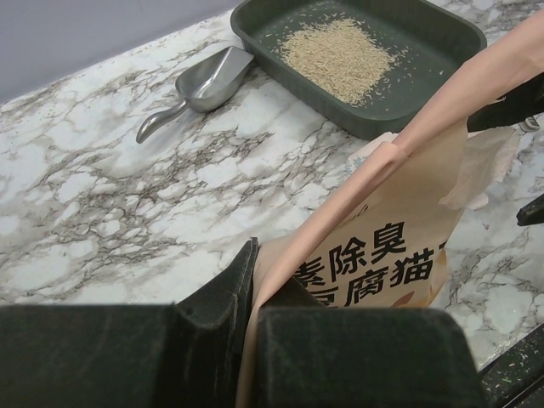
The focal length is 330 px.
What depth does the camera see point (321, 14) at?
about 61.3 centimeters

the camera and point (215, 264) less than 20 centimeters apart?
no

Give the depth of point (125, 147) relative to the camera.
about 50.1 centimeters

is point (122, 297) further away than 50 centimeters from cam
no

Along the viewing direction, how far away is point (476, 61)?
about 11.3 centimeters

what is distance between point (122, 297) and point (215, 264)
about 11.4 centimeters

